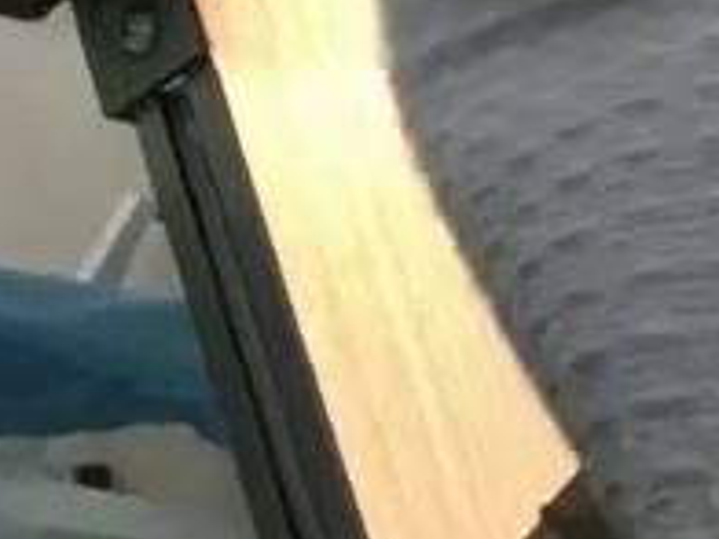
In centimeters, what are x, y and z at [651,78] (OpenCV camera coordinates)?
(2.1, -1.4, 8.3)

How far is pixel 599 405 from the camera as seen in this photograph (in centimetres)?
8.0

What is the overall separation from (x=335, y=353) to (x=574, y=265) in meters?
0.10

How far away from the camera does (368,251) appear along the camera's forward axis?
0.588ft

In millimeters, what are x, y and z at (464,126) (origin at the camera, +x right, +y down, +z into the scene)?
(8, -11, 90)

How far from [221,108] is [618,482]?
13.7 centimetres

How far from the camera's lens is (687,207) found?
79mm

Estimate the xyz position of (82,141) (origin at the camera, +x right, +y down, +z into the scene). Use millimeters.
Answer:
(-297, -146, 1429)

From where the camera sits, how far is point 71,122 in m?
1.44

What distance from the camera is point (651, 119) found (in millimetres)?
82

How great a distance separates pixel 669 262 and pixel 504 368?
0.09 m

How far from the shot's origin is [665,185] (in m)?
0.08

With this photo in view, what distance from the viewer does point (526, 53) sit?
88 millimetres

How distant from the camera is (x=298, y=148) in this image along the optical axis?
188 millimetres

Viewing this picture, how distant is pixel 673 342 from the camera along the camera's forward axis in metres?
0.08

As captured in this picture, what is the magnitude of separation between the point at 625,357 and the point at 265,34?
0.13 metres
